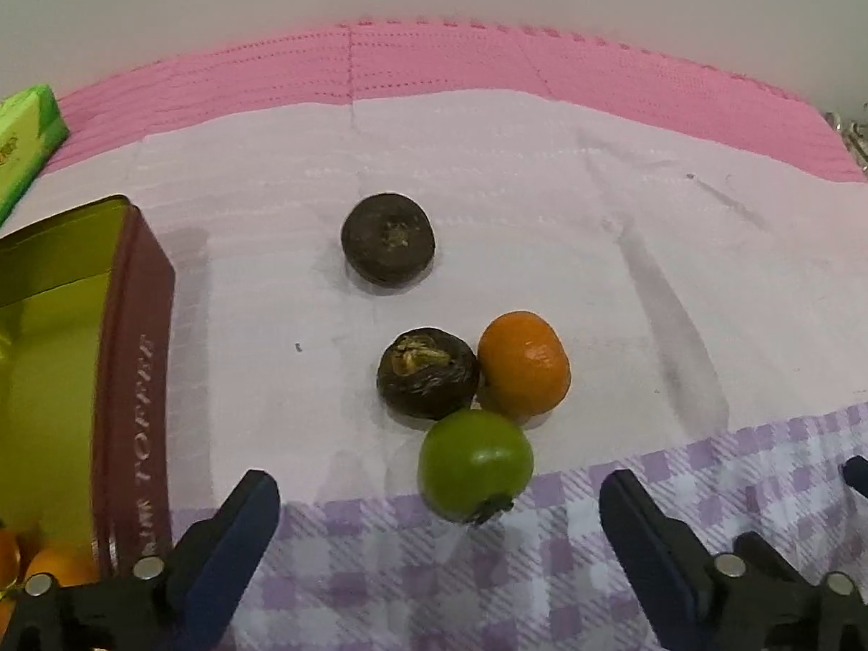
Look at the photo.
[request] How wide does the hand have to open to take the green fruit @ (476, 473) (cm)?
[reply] 3.8 centimetres
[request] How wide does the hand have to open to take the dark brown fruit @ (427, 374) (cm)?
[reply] 3.5 centimetres
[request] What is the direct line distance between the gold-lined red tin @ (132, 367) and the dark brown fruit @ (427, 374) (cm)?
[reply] 10.8 centimetres
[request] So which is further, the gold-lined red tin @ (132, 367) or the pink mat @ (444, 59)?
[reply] the pink mat
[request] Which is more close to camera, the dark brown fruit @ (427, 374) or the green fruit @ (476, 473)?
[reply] the green fruit
